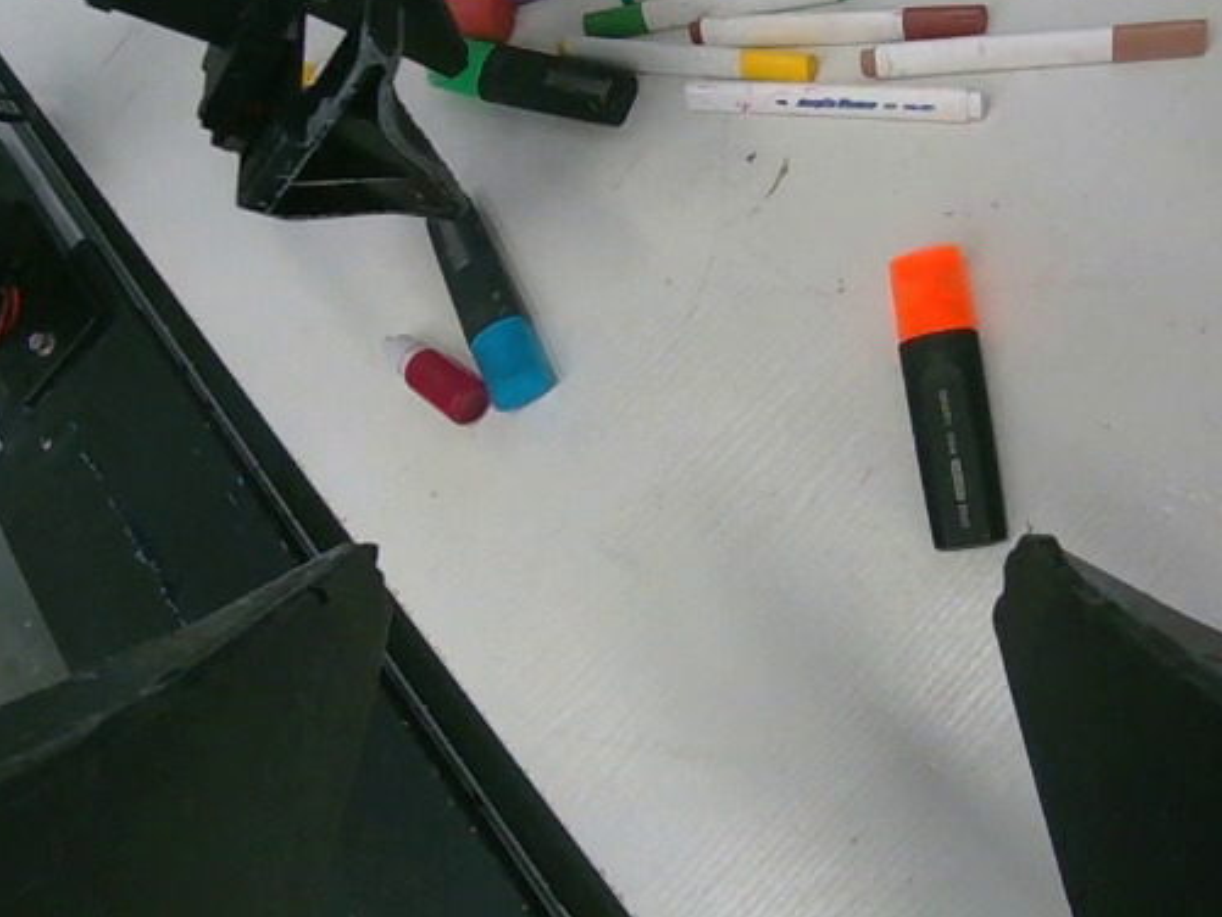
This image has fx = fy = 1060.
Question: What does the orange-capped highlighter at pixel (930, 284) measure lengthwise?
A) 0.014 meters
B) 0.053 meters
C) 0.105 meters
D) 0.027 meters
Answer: C) 0.105 meters

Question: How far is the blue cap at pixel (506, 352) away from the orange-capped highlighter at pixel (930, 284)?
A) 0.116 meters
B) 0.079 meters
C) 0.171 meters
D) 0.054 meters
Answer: C) 0.171 meters

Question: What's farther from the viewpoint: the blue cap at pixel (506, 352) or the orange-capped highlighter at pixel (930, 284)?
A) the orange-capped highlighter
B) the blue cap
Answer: B) the blue cap

